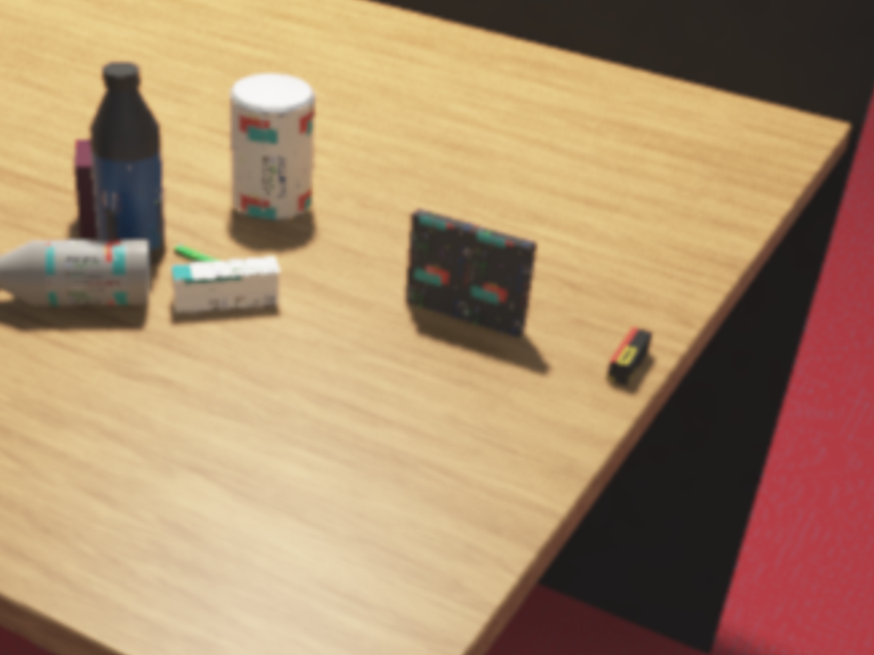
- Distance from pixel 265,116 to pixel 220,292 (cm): 17
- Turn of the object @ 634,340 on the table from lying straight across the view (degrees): 65
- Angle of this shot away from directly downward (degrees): 58
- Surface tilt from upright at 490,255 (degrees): 0
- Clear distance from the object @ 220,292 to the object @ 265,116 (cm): 11
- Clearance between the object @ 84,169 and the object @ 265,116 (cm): 12
